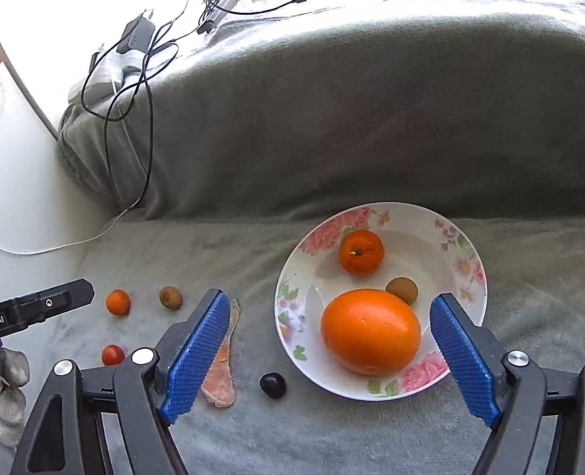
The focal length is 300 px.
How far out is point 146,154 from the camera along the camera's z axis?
14.80 inches

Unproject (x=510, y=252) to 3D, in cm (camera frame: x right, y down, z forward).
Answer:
(20.4, 1.8, 23.4)

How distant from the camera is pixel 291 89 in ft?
0.79

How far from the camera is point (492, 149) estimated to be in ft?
0.72

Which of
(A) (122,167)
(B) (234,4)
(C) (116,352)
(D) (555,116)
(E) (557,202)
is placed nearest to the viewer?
(D) (555,116)

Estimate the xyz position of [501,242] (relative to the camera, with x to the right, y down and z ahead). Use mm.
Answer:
(200, 8, 243)

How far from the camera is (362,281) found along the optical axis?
27.7 centimetres

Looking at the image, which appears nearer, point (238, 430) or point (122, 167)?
point (238, 430)

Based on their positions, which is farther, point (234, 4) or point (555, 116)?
point (234, 4)

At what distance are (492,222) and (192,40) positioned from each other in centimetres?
52.0

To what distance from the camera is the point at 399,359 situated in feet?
0.61

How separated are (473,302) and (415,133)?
5.96 inches

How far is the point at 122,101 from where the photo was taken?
0.31m

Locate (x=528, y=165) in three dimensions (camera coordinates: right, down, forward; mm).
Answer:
(218, -64, 214)

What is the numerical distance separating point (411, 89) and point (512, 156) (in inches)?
4.53

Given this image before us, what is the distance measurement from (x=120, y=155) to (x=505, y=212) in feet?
1.68

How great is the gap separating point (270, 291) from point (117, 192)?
0.37m

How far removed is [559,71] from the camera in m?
0.14

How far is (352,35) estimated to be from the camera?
0.617 ft

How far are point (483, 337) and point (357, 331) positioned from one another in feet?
0.41

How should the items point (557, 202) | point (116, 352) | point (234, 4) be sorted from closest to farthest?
point (557, 202)
point (116, 352)
point (234, 4)

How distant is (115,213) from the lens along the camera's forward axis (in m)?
0.56

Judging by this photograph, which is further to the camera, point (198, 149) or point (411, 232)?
point (198, 149)
